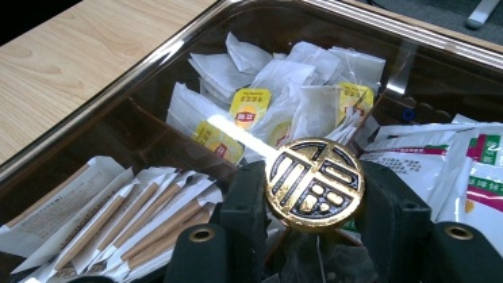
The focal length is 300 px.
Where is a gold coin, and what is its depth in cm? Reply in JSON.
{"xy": [313, 172], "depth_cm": 9.1}
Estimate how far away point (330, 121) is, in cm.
17.5
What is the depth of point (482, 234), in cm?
6.5
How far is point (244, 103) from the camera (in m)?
0.184
